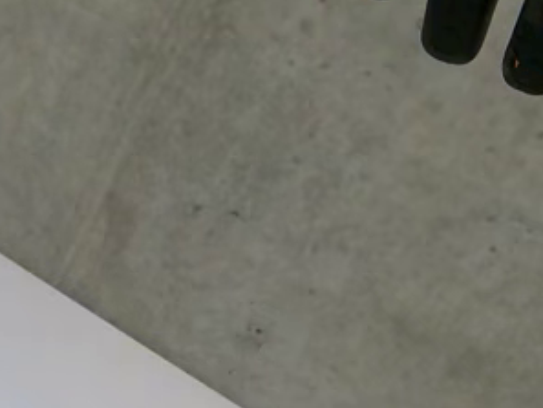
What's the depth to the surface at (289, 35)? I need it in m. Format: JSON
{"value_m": 0.670}

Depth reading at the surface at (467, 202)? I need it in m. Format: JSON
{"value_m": 0.653}

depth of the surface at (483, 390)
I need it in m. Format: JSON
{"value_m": 0.666}

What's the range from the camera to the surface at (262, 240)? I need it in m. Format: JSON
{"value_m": 0.696}

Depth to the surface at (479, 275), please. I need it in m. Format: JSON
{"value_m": 0.657}

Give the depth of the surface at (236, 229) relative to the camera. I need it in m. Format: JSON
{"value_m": 0.700}

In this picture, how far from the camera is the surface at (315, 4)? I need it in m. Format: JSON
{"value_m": 0.662}

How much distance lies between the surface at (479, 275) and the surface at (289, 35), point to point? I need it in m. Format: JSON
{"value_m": 0.278}

